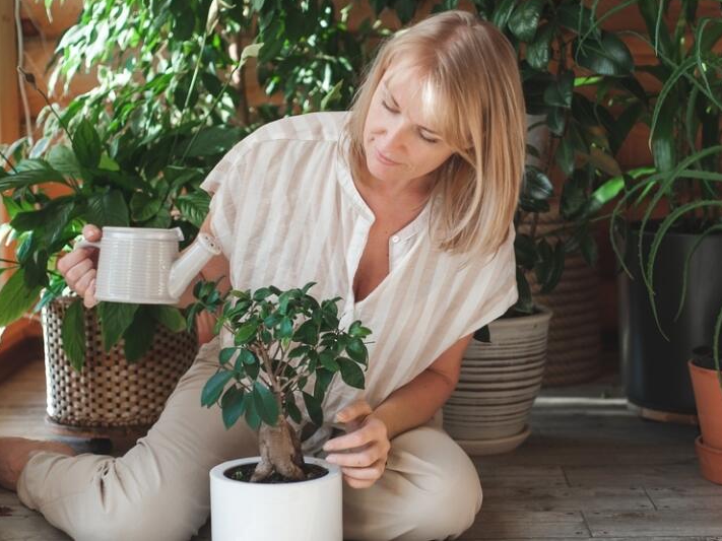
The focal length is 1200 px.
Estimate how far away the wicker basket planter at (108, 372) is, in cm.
243.8
